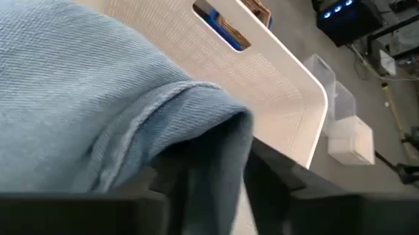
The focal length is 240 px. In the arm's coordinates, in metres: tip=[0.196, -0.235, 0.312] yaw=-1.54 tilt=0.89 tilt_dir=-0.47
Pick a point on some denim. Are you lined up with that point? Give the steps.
Denim: pixel (204, 129)
Going straight down, the gripper lands at: (212, 145)
Gap right in the image ≈ -0.018 m
Gap up in the image ≈ -0.001 m
Image right, in the arm's axes = (cos(yaw), sin(yaw)) = (cos(-1.54), sin(-1.54)) = (0.031, -1.000)
Image up, in the arm's axes = (-sin(yaw), cos(yaw)) = (1.000, 0.031)
Move = gap right × image right + gap up × image up = -0.018 × (0.031, -1.000) + (-0.001) × (1.000, 0.031) = (-0.002, 0.018) m
Target = tip + move = (0.196, -0.235) + (-0.002, 0.018) = (0.194, -0.217) m
Distance to move = √((-0.002)² + 0.018²) = 0.018 m
Lined up (within 0.02 m)? 0.018 < 0.02, so yes
